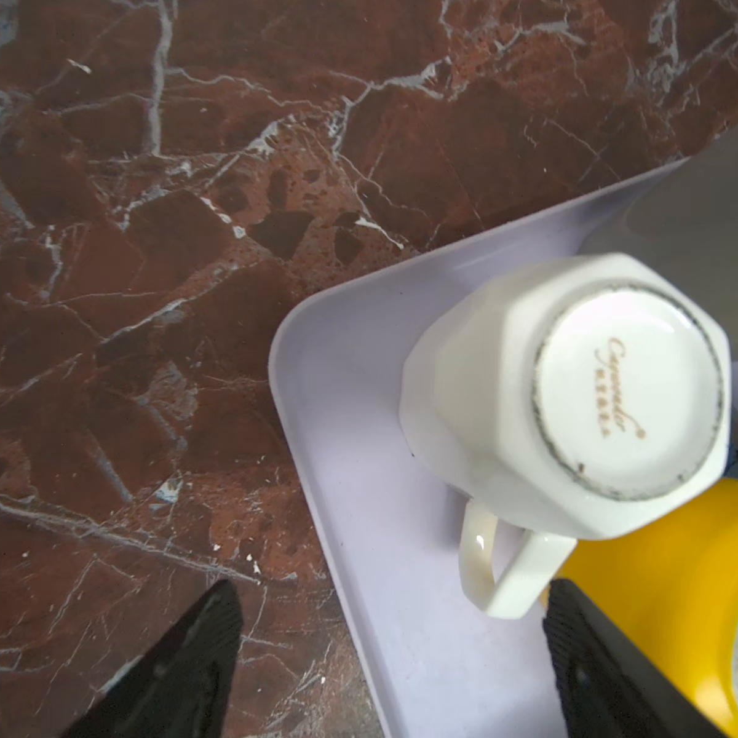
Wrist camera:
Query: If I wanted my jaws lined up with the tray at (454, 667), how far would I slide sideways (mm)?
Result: right by 30 millimeters
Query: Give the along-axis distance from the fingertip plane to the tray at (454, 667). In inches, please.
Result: 2.0 inches
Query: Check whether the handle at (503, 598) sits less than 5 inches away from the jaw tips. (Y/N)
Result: Y
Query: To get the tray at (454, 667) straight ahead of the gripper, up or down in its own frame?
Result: down
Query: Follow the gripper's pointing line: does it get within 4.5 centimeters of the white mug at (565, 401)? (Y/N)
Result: N
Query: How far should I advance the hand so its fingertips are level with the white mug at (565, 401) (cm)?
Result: 1.8 centimeters
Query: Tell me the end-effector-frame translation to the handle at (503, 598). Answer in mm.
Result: right by 38 millimeters, down by 39 millimeters, forward by 30 millimeters
